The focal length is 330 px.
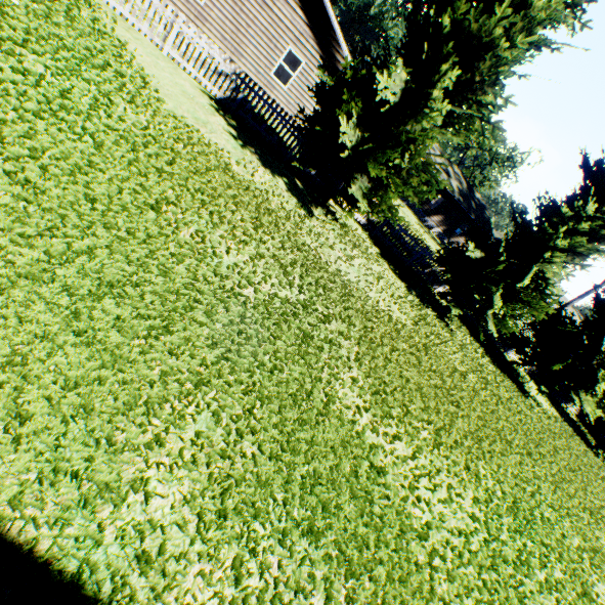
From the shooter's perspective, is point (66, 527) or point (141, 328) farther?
point (141, 328)

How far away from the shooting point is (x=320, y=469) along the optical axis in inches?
161

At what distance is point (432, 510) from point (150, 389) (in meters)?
4.67

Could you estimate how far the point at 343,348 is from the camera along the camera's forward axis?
6.50m

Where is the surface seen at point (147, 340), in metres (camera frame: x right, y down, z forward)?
(-1.66, 0.41, 3.55)

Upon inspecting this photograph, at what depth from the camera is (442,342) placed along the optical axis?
38.3 ft

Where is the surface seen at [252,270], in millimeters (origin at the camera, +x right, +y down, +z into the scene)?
(-893, -571, 5874)

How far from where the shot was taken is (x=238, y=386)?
4082 mm

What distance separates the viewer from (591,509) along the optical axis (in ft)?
38.4

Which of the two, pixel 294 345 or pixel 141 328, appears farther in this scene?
pixel 294 345

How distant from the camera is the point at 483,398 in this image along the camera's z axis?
10.9 metres

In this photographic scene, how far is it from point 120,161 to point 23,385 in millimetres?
3922

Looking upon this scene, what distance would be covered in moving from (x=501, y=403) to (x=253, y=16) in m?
19.9

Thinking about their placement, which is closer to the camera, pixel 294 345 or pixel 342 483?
pixel 342 483

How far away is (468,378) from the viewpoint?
37.1 ft

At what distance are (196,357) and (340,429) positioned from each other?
2387 mm

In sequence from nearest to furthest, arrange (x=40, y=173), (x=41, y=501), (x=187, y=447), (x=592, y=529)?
(x=41, y=501) < (x=187, y=447) < (x=40, y=173) < (x=592, y=529)

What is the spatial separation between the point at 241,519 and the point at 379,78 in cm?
893

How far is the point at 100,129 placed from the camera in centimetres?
530

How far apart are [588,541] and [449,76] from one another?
1323 centimetres

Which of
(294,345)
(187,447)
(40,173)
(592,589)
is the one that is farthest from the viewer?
(592,589)

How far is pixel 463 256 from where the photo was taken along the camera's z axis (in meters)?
12.4

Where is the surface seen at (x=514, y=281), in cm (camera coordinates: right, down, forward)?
(810, -82, 1243)
